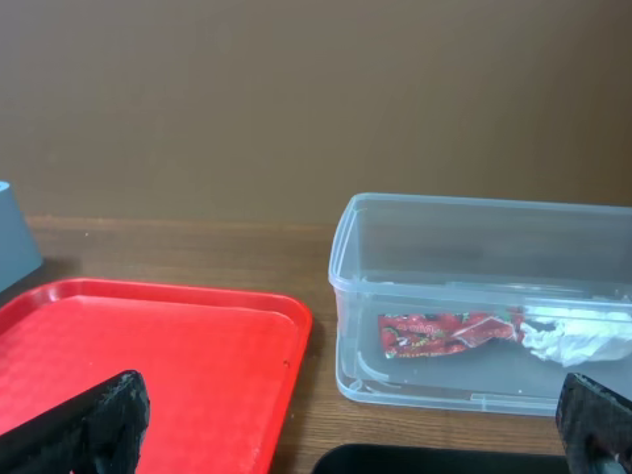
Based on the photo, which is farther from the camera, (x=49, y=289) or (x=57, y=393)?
(x=49, y=289)

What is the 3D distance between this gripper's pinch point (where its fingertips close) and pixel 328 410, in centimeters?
25.0

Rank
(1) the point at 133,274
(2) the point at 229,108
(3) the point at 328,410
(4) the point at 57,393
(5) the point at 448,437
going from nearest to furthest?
(5) the point at 448,437
(3) the point at 328,410
(4) the point at 57,393
(1) the point at 133,274
(2) the point at 229,108

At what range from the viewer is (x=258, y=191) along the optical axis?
24.57 inches

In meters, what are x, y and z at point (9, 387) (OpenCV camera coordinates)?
(-0.243, 0.120, 0.360)

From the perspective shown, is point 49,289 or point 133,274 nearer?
point 49,289

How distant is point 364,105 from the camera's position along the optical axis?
1.812 feet

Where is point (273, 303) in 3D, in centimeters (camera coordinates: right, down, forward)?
(-4.2, 6.7, 43.7)

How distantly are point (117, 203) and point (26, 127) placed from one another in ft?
0.50

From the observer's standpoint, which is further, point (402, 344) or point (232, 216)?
point (232, 216)

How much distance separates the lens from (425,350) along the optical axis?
360 millimetres

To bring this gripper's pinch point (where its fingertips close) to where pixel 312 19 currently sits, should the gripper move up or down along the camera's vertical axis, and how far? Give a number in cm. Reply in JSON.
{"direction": "up", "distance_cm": 29.8}

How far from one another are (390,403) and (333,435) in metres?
0.05

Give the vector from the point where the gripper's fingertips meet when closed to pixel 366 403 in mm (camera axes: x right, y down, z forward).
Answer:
(32, 94, 233)

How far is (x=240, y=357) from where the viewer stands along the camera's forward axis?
0.38m

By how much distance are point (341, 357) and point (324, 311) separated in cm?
8.2

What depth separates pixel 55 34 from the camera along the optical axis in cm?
56.5

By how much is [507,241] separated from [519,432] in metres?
0.21

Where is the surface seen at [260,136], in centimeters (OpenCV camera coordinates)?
(-7.4, -13.7, 58.8)

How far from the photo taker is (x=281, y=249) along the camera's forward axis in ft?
1.86

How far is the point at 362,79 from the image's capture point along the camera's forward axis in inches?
21.19

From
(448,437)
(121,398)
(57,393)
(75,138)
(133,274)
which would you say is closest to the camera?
(121,398)

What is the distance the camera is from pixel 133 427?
9.3 cm

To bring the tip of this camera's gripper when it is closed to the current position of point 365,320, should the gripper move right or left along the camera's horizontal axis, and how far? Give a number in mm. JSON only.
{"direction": "right", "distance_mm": 28}

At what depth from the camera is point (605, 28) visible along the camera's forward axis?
471 millimetres

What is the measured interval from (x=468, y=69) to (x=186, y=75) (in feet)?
1.18

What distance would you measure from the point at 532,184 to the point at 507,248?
178mm
